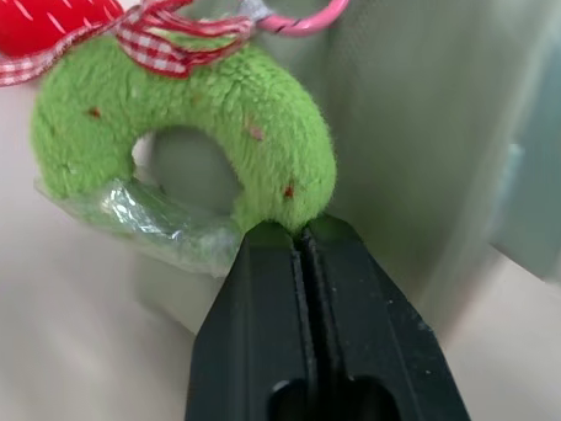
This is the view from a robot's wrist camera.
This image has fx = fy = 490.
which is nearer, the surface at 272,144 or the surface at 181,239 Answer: surface at 272,144
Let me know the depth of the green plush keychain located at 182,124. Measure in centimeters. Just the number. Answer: 10.3
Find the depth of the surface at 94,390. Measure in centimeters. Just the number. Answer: 15.0
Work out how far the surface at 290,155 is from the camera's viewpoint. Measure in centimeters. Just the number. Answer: 9.2
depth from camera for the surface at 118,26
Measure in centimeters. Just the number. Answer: 9.7
